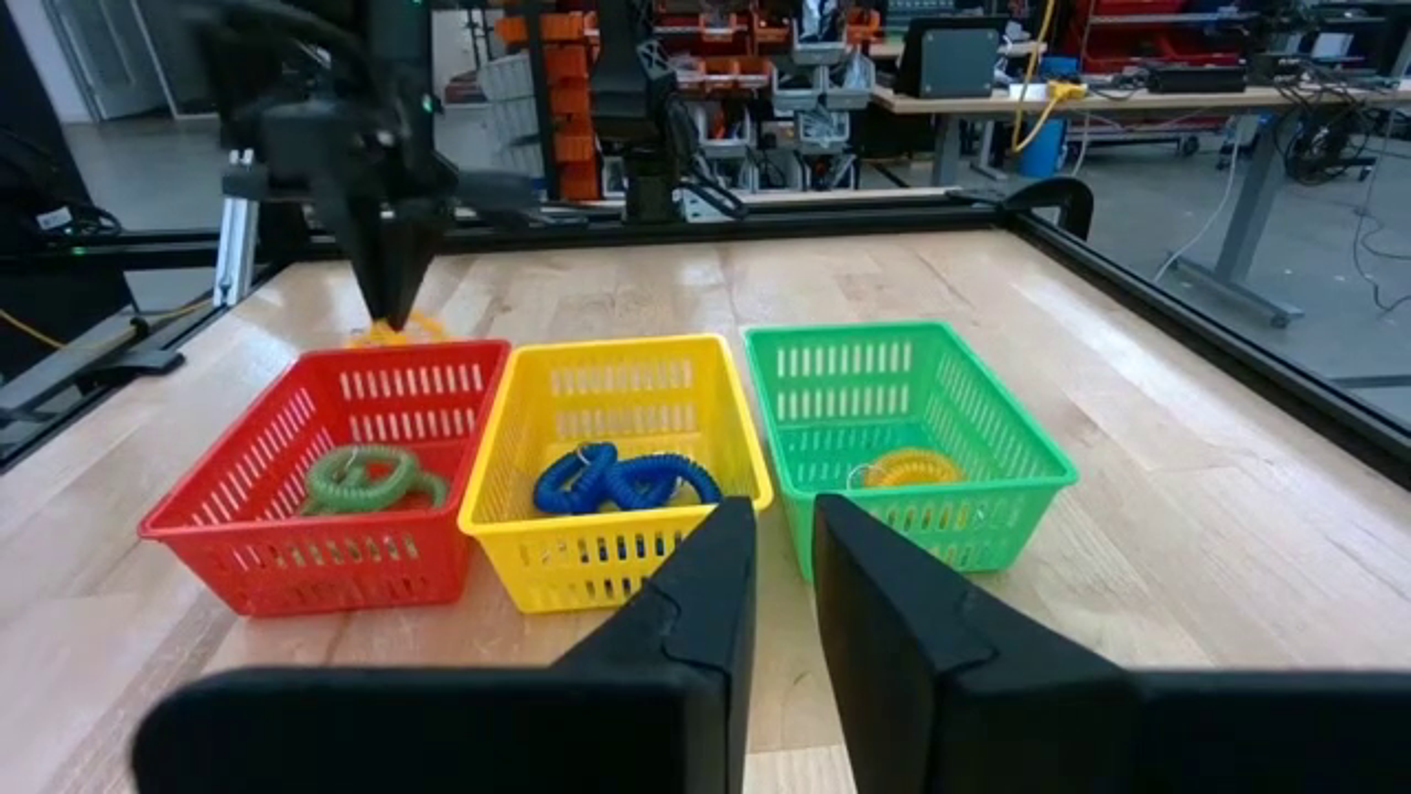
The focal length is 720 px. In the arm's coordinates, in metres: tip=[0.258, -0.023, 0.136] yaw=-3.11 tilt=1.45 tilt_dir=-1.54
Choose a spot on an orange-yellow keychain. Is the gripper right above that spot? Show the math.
Orange-yellow keychain: pixel (909, 468)
Going straight down, the gripper lands: below the image
Gap right in the image ≈ 0.077 m
Gap up in the image ≈ 0.191 m
Image right, in the arm's axes = (cos(yaw), sin(yaw)) = (cos(-3.11), sin(-3.11)) = (-1.000, -0.032)
Image up, in the arm's axes = (-sin(yaw), cos(yaw)) = (0.032, -1.000)
Move = gap right * image right + gap up * image up = 0.077 * (-1.000, -0.032) + 0.191 * (0.032, -1.000) = (-0.071, -0.193) m
Goal = tip + move = (0.258, -0.023) + (-0.071, -0.193) = (0.187, -0.216) m
Distance to move = sqrt((-0.071)^2 + (-0.193)^2) = 0.206 m
Lined up (within 0.02 m)? 0.206 >= 0.02, so no
